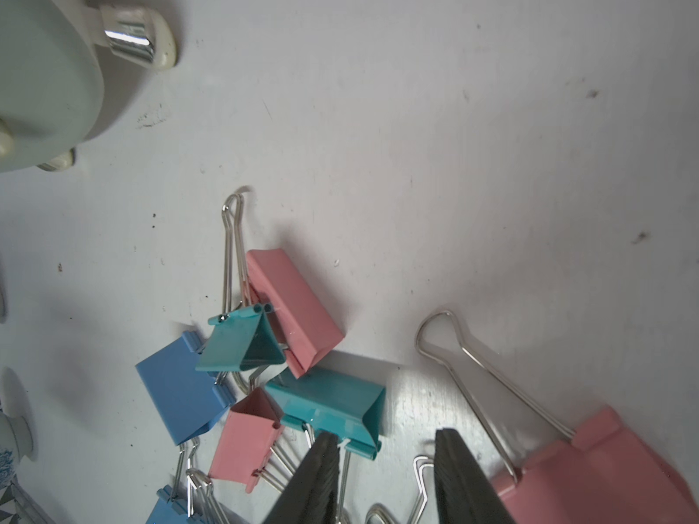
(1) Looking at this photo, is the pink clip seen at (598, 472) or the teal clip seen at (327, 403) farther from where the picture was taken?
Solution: The more distant is the teal clip.
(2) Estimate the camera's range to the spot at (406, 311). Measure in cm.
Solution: Roughly 10.9 cm from the viewpoint.
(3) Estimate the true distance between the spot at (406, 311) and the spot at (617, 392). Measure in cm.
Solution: Just about 6.5 cm.
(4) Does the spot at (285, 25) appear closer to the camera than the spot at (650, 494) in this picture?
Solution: no
